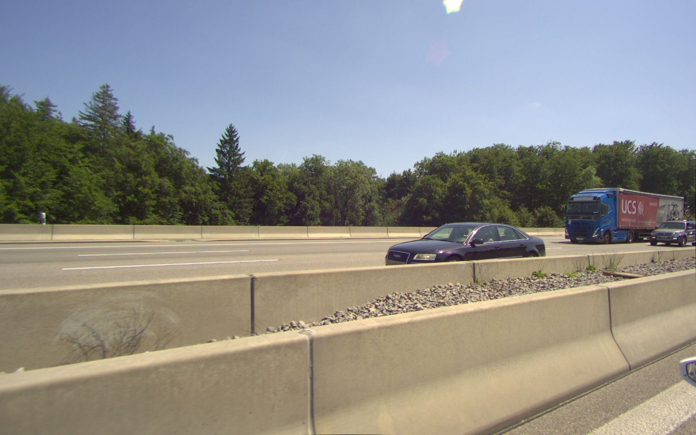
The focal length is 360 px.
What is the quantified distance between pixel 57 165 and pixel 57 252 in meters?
39.7

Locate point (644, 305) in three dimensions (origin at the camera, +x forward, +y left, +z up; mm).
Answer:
(4290, -3533, -982)

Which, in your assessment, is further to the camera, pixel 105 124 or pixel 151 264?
pixel 105 124

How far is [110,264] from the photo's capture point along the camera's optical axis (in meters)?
9.77

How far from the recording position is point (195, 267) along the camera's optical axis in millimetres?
9672

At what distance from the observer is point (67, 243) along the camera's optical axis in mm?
16157

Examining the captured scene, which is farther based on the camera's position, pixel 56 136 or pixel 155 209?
pixel 155 209

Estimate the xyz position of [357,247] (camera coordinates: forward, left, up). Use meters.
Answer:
(16.87, -0.35, -1.24)

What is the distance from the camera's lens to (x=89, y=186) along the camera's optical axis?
40.7 m

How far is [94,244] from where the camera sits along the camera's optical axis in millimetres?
15954

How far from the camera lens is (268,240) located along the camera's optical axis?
2048cm

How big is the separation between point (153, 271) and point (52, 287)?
2.13 metres

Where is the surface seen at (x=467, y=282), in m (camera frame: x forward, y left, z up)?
(5.39, -1.76, -0.91)

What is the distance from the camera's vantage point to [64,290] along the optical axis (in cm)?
655

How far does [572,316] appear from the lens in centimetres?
346

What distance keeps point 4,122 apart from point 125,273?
49.7 m

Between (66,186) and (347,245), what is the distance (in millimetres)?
40036

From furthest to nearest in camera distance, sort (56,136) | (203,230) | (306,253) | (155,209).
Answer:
(155,209)
(56,136)
(203,230)
(306,253)

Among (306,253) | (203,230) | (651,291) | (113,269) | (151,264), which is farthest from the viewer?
(203,230)

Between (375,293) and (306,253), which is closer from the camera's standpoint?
(375,293)

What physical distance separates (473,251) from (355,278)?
218 inches

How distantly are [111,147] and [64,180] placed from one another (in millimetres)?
8479

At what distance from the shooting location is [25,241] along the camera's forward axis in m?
16.3
